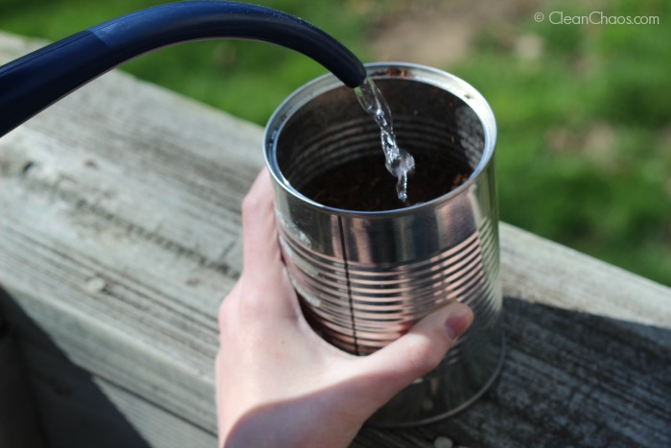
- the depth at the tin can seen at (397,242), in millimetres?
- 424 millimetres.
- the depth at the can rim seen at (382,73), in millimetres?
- 469 millimetres.
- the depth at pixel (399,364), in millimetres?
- 439 millimetres.
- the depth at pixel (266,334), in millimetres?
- 464 millimetres.
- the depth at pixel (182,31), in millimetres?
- 388 millimetres.
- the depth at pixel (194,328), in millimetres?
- 497 millimetres.
